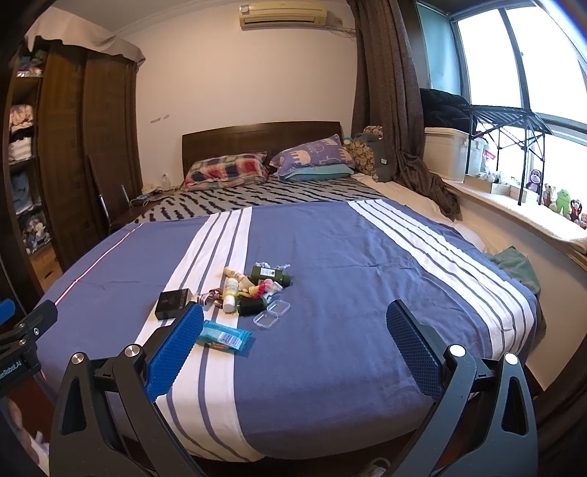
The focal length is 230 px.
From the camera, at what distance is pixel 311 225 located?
2.607 ft

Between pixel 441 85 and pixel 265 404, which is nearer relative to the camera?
pixel 265 404

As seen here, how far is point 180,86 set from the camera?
159.7 centimetres

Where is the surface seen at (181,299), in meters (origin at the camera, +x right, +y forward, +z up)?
(-0.223, 0.404, -0.116)

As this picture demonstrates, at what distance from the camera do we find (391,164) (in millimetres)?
1459

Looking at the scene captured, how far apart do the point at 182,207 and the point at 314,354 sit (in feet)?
4.02

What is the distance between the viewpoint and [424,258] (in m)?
0.55

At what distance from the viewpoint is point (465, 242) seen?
617 mm

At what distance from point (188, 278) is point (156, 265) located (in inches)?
6.26

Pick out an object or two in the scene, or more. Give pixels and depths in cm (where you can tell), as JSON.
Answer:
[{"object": "teal wrapper", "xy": [225, 336], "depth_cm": 31.0}, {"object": "wooden headboard", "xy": [261, 136], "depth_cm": 185.1}, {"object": "white bottle", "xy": [230, 290], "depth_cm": 42.4}, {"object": "white bin", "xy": [446, 152], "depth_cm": 104.2}, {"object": "dark green bottle", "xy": [270, 275], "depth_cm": 46.0}, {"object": "clear plastic case", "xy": [272, 313]}]

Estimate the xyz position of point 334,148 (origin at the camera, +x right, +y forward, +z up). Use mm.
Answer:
(334, 1719, 760)

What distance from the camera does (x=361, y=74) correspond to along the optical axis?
160.6cm

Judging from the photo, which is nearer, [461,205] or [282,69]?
[461,205]

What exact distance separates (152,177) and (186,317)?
2413 mm

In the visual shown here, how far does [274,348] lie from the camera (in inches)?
12.46

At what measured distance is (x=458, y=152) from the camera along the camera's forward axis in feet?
3.22

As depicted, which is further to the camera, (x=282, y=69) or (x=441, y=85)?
(x=282, y=69)

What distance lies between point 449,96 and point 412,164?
610mm
